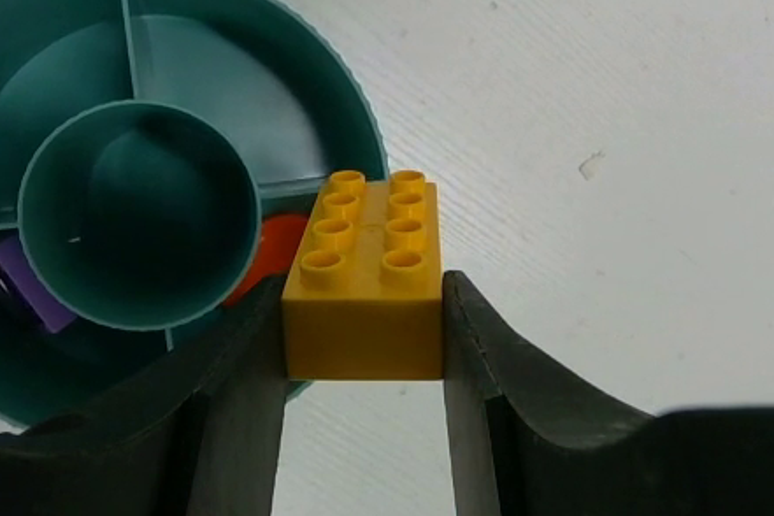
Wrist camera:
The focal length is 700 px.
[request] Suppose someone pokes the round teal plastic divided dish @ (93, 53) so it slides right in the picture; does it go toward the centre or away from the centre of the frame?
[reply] toward the centre
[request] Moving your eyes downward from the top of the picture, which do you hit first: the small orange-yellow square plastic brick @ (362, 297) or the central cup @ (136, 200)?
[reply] the central cup
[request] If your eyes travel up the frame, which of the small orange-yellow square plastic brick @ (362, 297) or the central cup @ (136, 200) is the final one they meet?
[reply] the central cup
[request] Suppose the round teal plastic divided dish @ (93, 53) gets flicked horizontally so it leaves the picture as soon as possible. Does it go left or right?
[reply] left
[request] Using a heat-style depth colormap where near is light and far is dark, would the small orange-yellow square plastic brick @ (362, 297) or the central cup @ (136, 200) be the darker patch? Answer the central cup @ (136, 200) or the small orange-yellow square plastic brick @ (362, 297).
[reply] the central cup
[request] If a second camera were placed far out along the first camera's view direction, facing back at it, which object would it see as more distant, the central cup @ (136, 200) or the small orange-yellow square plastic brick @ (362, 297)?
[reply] the small orange-yellow square plastic brick
